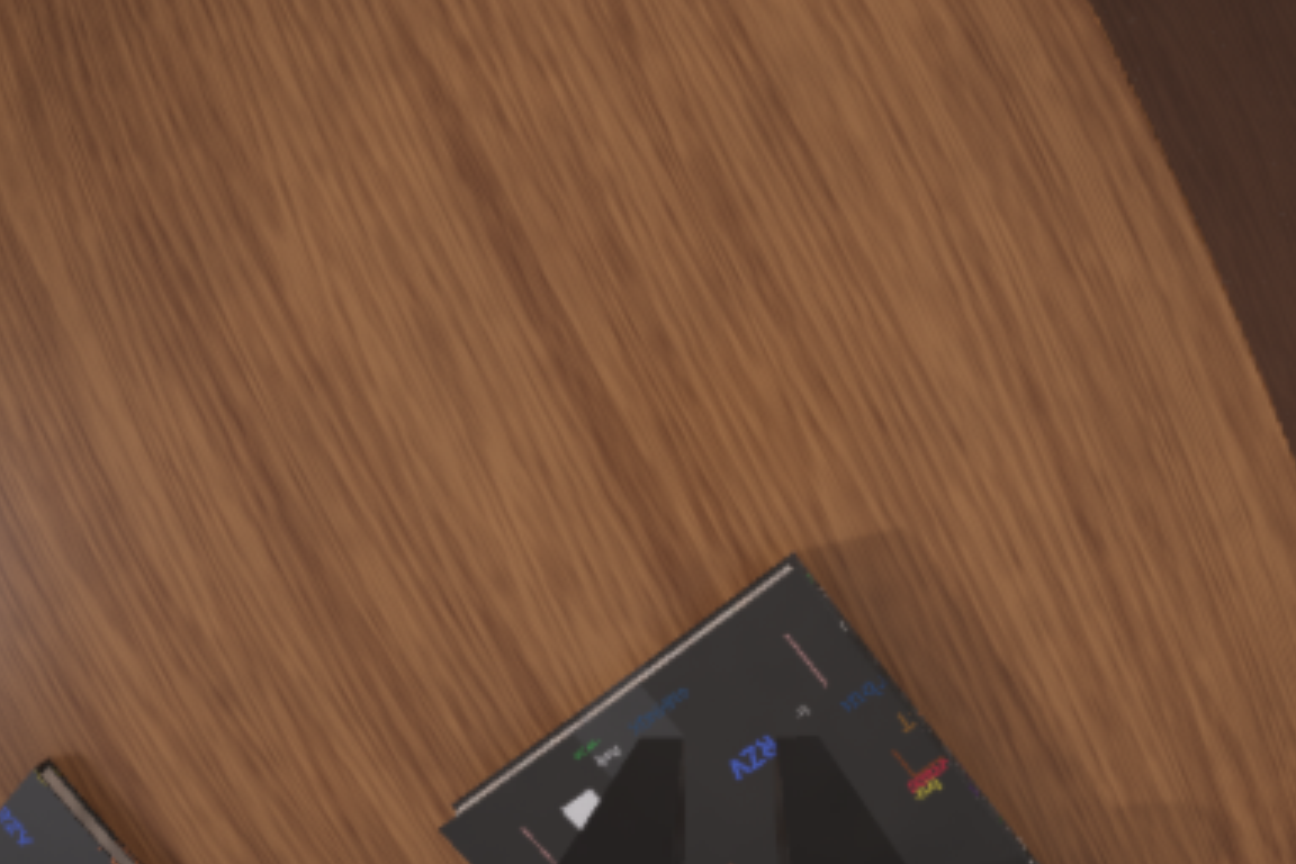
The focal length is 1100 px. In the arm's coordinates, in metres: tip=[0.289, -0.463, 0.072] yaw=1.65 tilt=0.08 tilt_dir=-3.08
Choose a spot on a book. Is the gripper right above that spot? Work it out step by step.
Book: pixel (730, 811)
Spot straight below the gripper: (727, 555)
Gap right in the image ≈ 0.001 m
Gap up in the image ≈ -0.068 m
Image right, in the arm's axes = (cos(yaw), sin(yaw)) = (cos(1.65), sin(1.65)) = (-0.079, 0.997)
Image up, in the arm's axes = (-sin(yaw), cos(yaw)) = (-0.997, -0.079)
Move = gap right × image right + gap up × image up = 0.001 × (-0.079, 0.997) + (-0.068) × (-0.997, -0.079) = (0.068, 0.006) m
New position = tip + move = (0.289, -0.463) + (0.068, 0.006) = (0.357, -0.457) m
Length of the move = √(0.068² + 0.006²) = 0.068 m
Lined up (within 0.02 m)? 0.068 ≥ 0.02, so no
